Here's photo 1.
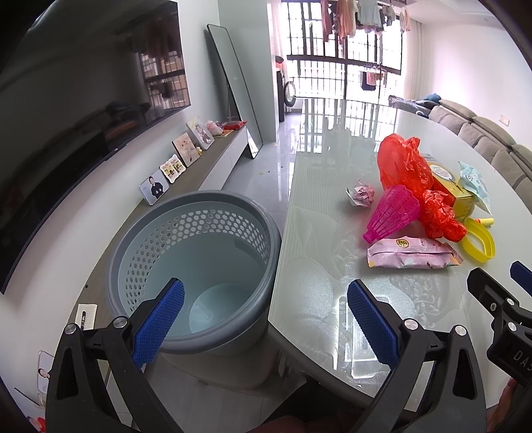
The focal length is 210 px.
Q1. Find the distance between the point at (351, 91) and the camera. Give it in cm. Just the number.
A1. 306.5

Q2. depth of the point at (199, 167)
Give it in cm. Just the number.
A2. 115.6

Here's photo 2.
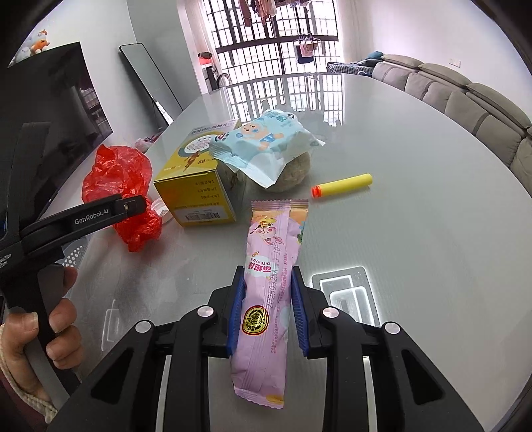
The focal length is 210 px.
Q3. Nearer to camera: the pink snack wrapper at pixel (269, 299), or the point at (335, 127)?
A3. pink snack wrapper at pixel (269, 299)

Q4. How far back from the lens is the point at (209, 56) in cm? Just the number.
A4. 229.6

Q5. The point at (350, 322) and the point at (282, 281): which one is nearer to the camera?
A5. point at (350, 322)

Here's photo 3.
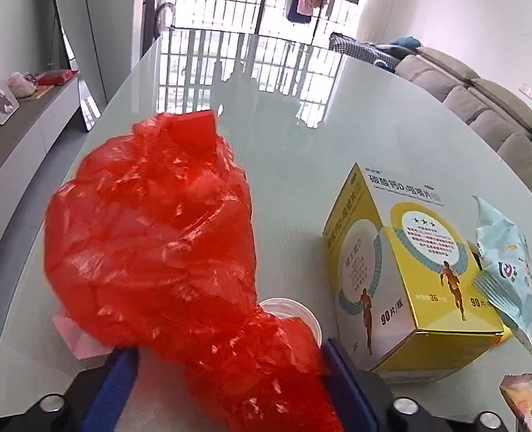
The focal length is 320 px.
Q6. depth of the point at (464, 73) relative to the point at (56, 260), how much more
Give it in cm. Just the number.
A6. 201.2

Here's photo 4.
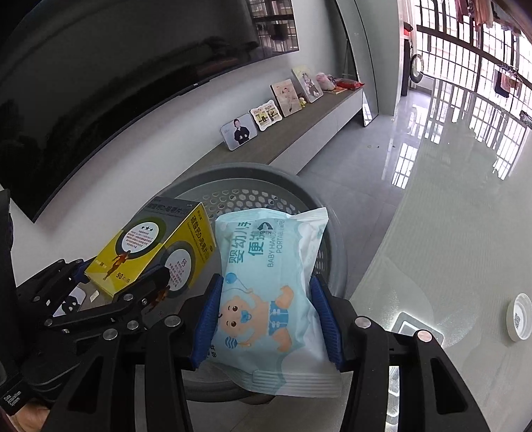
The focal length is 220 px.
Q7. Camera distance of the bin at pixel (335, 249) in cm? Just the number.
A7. 16.8

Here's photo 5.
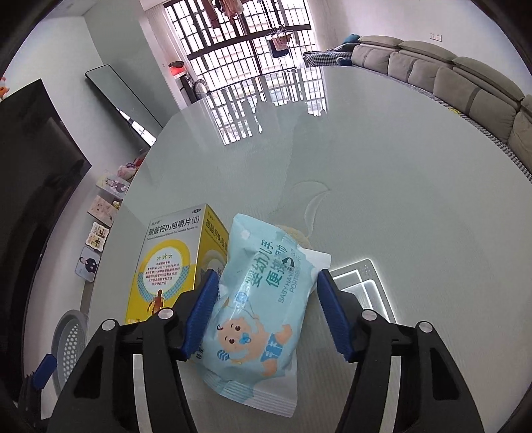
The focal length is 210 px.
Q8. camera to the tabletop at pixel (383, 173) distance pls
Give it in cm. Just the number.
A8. 22.6

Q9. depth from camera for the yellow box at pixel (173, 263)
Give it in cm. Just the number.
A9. 13.4

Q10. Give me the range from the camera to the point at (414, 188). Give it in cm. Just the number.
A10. 19.9

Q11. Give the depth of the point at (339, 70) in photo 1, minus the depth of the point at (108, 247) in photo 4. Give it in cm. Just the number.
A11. 272.3

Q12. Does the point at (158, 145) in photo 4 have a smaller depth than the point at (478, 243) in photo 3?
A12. No

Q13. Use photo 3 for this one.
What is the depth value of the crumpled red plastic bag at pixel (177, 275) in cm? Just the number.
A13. 8.5

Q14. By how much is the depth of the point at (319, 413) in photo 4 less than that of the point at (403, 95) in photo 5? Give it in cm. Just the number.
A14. 29.4

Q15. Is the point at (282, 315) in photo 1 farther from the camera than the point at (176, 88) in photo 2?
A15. No

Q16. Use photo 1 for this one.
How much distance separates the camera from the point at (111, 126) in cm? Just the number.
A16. 59.2

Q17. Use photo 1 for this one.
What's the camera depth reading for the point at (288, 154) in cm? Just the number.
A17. 208.4

